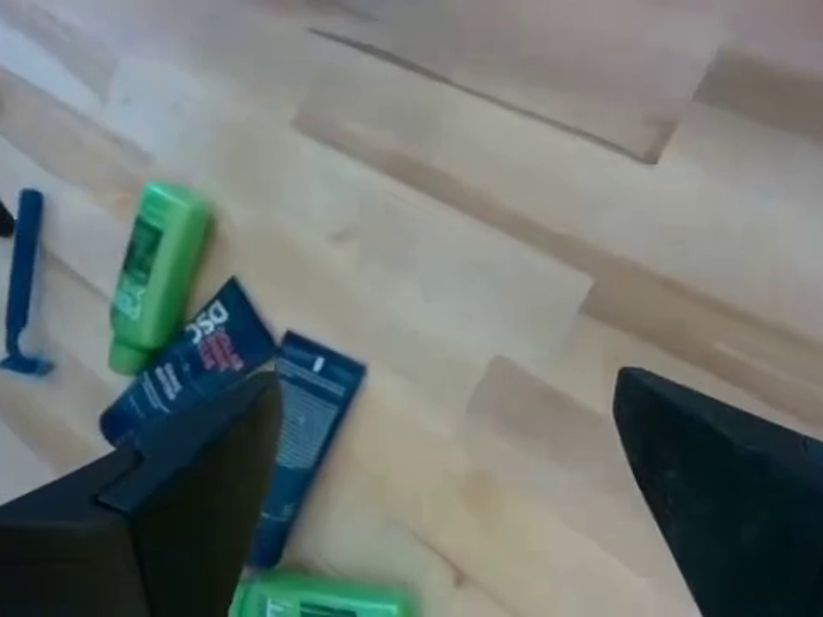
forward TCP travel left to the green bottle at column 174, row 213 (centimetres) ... 17.0
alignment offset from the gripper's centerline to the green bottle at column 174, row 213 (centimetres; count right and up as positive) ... [-12.5, 0.5]
